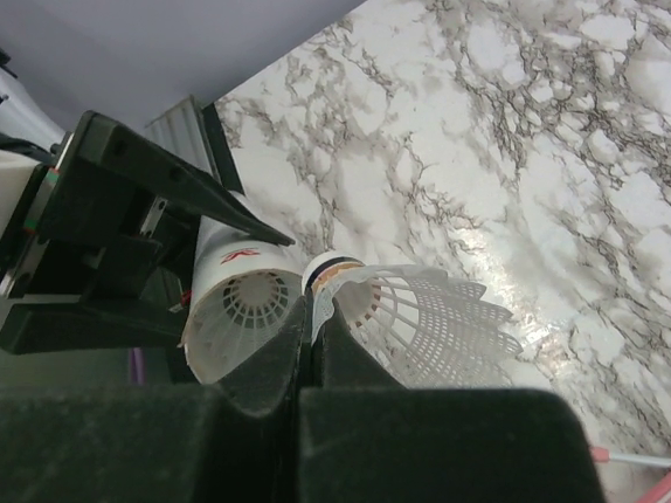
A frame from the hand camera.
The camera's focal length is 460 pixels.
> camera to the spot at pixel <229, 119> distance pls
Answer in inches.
26.4 in
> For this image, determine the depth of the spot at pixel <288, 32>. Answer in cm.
68.3 cm
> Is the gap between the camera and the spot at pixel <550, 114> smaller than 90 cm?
yes
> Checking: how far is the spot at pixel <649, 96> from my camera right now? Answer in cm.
44.3 cm
